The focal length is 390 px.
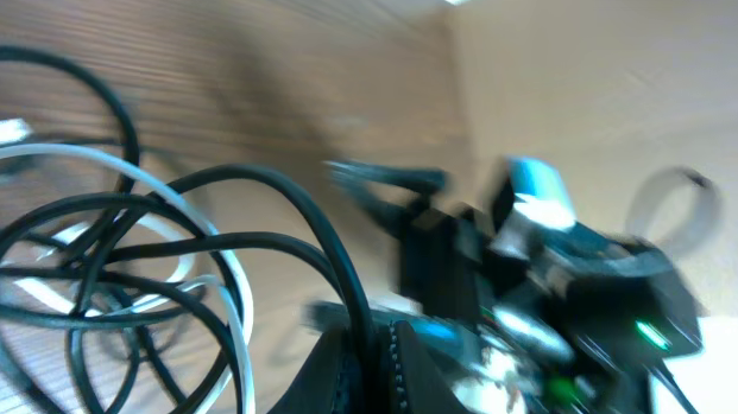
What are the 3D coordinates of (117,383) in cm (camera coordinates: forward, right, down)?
(30.4, -19.9, 14.0)

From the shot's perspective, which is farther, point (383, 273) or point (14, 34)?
point (383, 273)

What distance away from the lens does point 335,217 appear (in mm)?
537

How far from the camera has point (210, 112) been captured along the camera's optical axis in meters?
0.396

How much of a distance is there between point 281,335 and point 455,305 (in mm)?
287

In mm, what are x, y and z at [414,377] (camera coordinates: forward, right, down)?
(66, 8, 29)

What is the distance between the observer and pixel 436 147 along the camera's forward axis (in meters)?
0.823

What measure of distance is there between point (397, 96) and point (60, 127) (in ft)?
1.738

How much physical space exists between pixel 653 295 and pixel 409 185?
0.498 feet

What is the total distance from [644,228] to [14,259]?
0.994 meters

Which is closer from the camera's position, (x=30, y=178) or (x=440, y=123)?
(x=30, y=178)

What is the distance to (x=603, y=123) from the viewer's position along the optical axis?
0.815 metres

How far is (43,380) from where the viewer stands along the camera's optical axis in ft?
0.881

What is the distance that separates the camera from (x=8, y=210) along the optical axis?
26.3 cm

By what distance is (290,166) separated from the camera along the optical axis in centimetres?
47.7

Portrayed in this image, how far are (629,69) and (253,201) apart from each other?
0.785 meters

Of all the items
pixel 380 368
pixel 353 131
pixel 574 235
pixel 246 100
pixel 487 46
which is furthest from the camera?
pixel 487 46

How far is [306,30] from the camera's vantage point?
1.727ft

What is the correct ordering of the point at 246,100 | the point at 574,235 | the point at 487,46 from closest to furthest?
the point at 574,235 → the point at 246,100 → the point at 487,46

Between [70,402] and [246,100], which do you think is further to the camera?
[246,100]

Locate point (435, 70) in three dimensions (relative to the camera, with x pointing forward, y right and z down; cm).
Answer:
(85.9, 14.8, -30.5)

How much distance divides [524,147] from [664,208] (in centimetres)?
30.9

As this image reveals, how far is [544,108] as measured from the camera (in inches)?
34.45
